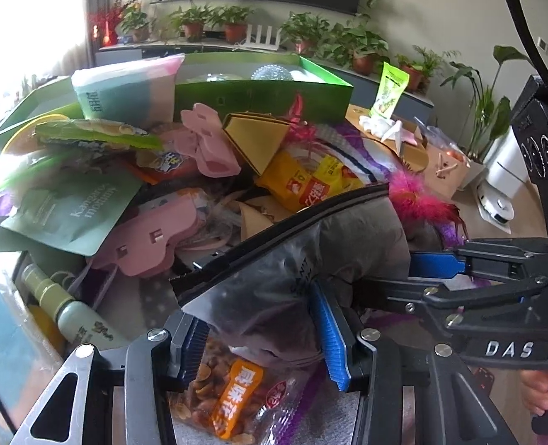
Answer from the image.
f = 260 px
Between the small green bottle @ (x=70, y=310) and the spot at pixel (x=463, y=269), the one that lies farther from the camera is the spot at pixel (x=463, y=269).
Measured from the camera, the farther of the green box @ (x=265, y=96) and the grey zip bag @ (x=306, y=269) is the green box.
Judging by eye, the spot at pixel (x=334, y=151) is 0.317 metres from the camera.
The distance between the lens and the spot at pixel (x=185, y=239) is 0.170 metres.
